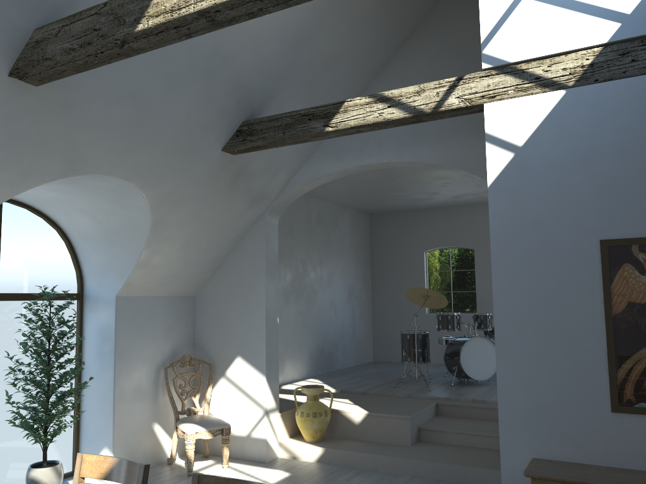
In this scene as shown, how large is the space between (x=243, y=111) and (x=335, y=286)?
5.43 meters

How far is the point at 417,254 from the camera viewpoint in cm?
1079

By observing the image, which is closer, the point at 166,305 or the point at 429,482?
the point at 429,482

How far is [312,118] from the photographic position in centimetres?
461

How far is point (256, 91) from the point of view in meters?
4.79

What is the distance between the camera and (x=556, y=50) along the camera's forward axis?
371 centimetres

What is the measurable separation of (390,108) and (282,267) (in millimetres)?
4515

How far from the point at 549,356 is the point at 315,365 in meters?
5.87

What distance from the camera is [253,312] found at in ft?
20.6

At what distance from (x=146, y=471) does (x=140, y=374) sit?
3.53 metres

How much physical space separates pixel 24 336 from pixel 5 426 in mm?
951

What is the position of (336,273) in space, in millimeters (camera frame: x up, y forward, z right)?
(-554, 9927, 241)

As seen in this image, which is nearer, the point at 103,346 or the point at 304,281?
the point at 103,346

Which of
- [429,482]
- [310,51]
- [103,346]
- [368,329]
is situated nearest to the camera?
[310,51]

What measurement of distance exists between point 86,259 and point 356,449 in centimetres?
347

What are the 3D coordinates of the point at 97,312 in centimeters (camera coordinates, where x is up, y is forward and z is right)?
(-73, 579, -233)

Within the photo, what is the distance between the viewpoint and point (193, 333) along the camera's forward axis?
6634 mm

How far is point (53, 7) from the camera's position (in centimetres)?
321

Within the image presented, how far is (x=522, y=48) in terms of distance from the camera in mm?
3817

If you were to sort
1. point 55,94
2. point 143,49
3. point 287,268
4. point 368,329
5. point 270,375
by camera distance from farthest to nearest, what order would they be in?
point 368,329
point 287,268
point 270,375
point 55,94
point 143,49

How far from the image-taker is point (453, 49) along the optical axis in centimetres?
538

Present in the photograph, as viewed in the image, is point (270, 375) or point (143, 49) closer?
point (143, 49)

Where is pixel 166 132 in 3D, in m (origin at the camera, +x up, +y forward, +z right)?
(0.88, 4.47, -1.25)
